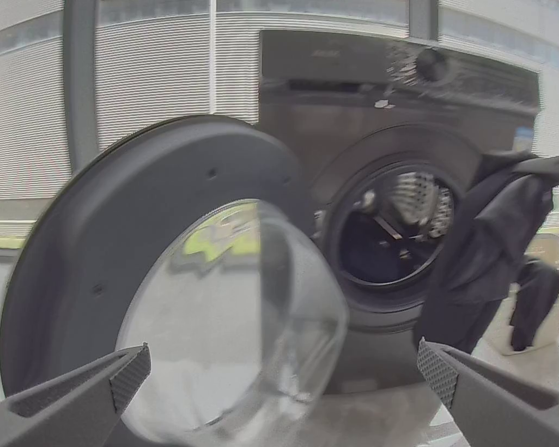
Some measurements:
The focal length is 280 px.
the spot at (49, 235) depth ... 148 mm
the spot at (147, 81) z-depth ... 1077 mm
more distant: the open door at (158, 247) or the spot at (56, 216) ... the open door at (158, 247)
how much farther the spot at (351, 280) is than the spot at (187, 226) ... 402 mm
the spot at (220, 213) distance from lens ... 261 mm
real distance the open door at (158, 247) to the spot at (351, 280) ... 509 mm
